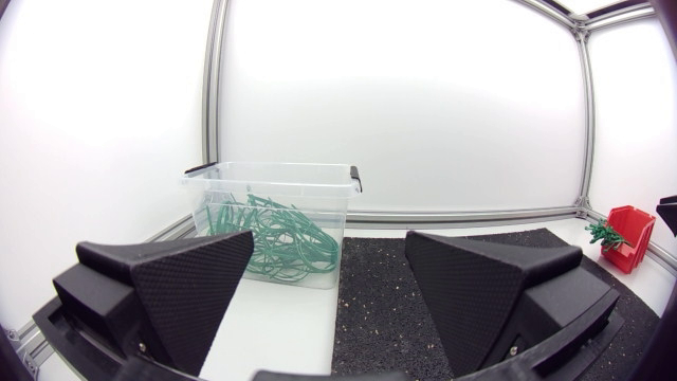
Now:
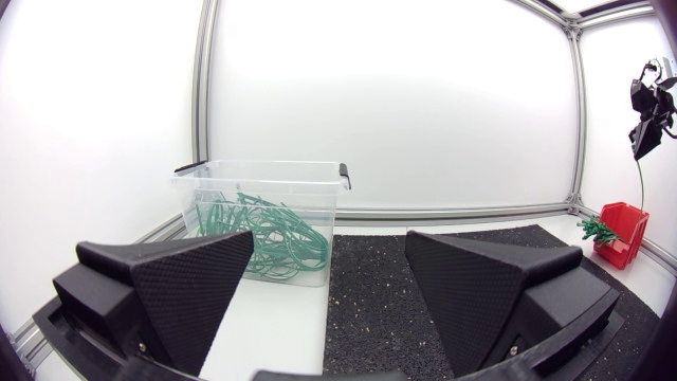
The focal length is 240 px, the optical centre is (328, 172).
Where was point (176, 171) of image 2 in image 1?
[186, 173]
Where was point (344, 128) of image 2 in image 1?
[354, 130]
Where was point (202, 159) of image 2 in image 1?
[212, 160]
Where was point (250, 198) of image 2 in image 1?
[260, 200]
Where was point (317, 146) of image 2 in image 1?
[328, 148]
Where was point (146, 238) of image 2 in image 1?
[155, 238]
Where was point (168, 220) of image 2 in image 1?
[178, 221]
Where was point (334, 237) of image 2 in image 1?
[344, 239]
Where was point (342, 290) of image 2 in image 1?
[351, 292]
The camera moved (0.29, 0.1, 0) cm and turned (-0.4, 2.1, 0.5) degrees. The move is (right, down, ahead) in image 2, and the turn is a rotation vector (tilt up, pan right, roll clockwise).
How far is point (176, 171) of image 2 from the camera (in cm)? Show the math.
Same point in image 1: (186, 173)
Lens distortion: too large to triangulate
Depth ≈ 34.7 cm
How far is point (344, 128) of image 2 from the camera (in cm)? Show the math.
Same point in image 1: (354, 130)
Lens distortion: small
With the camera's turn undone = (354, 130) rotated by (0.4, -2.1, -0.5) degrees = (345, 128)
Parallax in x = 345 - 344 = 1 px, too small to triangulate
Depth ≈ 60.8 cm
